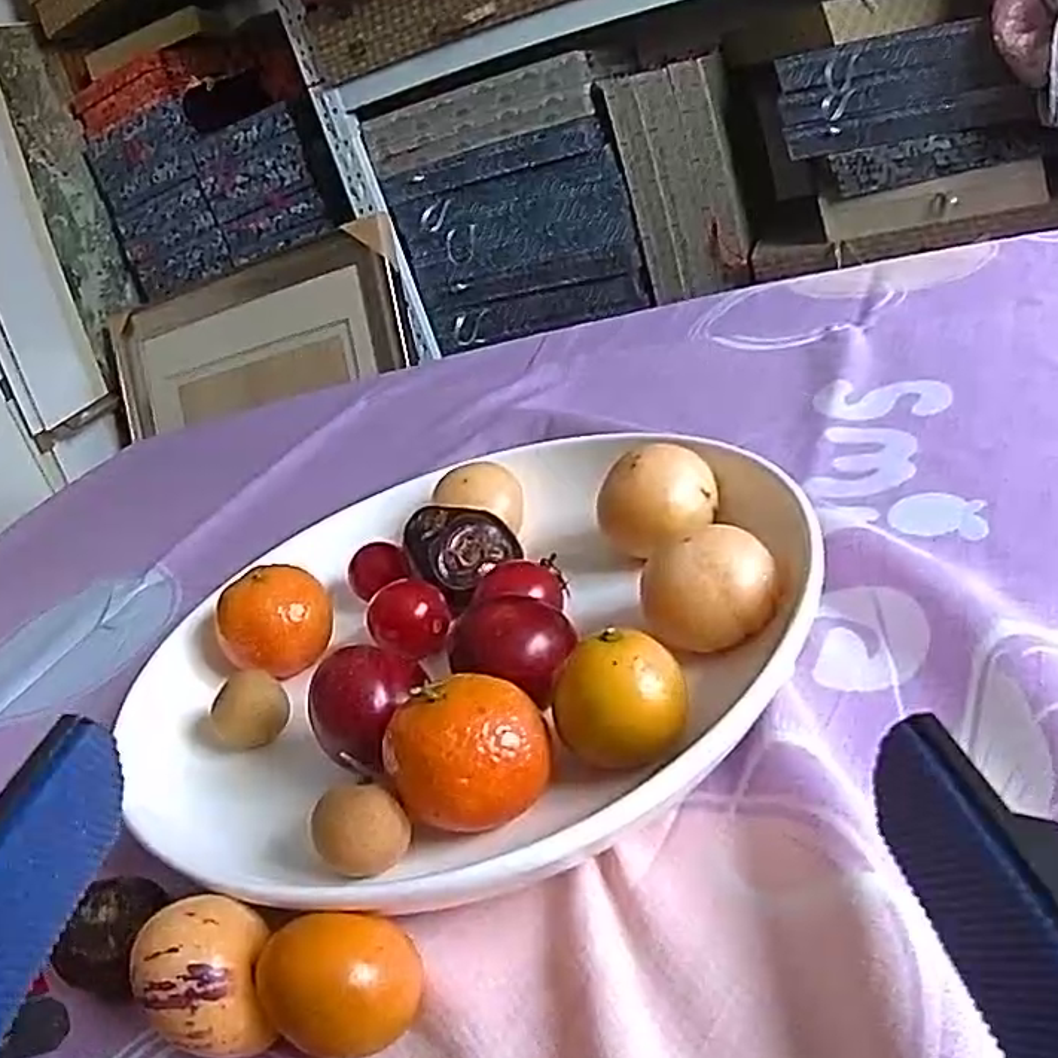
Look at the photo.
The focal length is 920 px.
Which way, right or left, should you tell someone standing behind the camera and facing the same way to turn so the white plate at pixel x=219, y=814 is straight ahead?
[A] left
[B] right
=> A
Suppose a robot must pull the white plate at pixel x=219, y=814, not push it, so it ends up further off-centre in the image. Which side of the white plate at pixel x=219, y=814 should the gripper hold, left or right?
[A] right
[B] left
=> B
